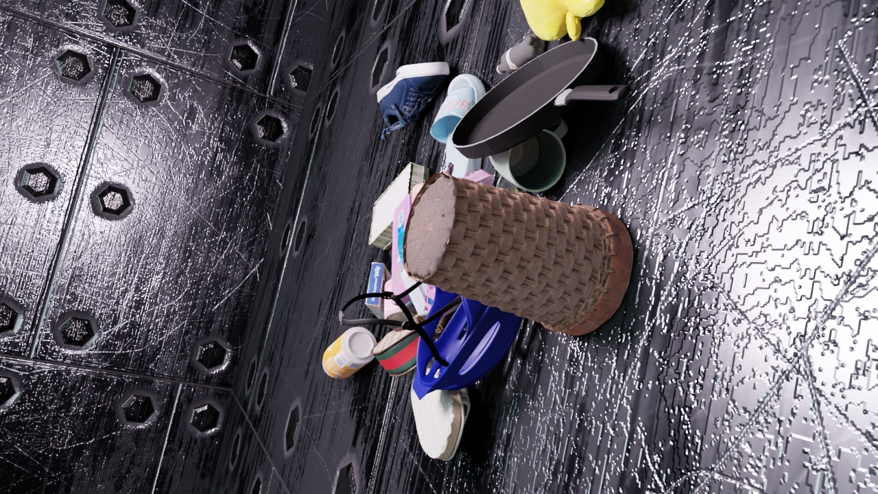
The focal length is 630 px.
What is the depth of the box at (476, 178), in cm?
90.7
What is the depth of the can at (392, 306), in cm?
114.3
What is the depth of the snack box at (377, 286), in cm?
121.5
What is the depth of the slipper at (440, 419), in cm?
93.9
